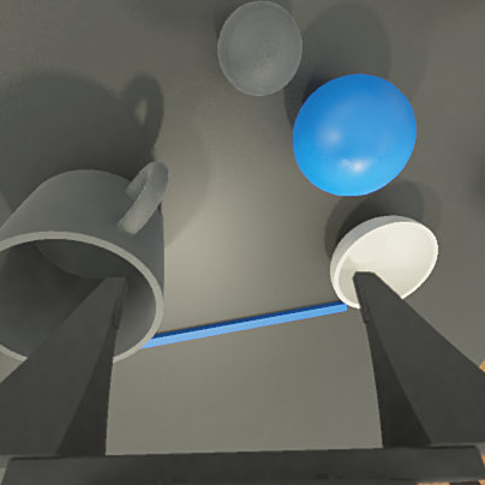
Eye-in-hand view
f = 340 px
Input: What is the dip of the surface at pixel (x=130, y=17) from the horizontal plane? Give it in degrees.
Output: 0°
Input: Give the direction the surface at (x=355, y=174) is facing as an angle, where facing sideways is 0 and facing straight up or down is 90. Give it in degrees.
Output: 66°
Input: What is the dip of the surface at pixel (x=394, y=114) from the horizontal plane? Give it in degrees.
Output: 37°
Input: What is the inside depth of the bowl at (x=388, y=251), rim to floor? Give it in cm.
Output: 3.0 cm
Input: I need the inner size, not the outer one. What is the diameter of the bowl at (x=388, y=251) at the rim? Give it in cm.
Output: 7.6 cm
